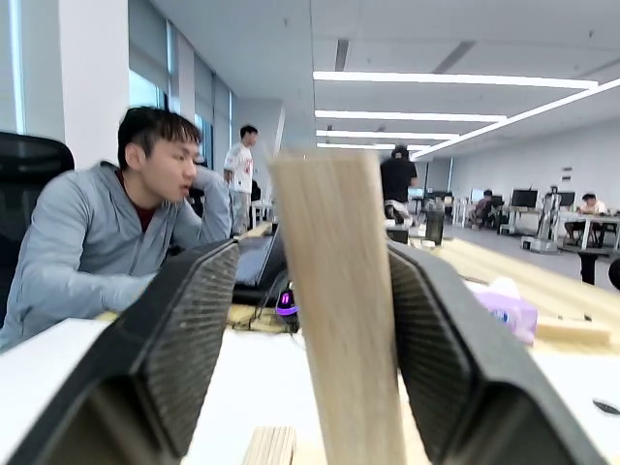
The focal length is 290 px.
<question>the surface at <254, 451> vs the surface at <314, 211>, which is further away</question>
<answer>the surface at <254, 451></answer>
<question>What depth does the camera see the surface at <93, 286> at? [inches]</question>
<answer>approx. 21.5 inches</answer>
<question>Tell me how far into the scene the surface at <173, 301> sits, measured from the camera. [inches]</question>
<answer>approx. 2.4 inches</answer>
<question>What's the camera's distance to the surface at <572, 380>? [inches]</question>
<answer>approx. 14.9 inches</answer>
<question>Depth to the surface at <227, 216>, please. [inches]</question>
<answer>approx. 35.3 inches</answer>
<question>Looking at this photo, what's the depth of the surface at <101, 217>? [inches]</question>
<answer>approx. 29.2 inches</answer>
